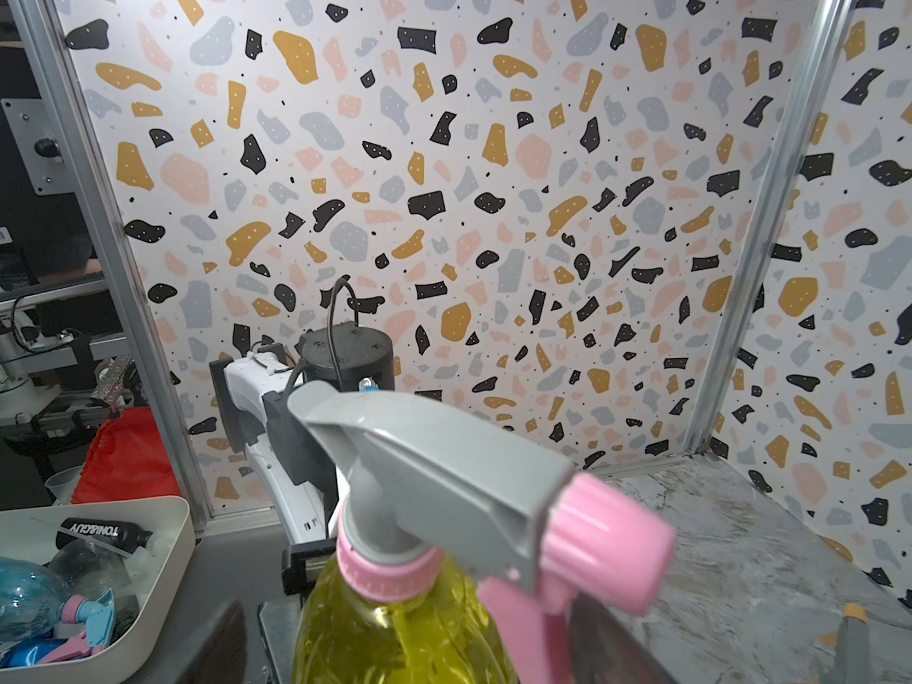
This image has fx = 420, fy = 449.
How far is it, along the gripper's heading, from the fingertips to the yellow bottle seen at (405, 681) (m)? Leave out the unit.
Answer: 0.011
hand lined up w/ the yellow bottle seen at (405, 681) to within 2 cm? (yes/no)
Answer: no
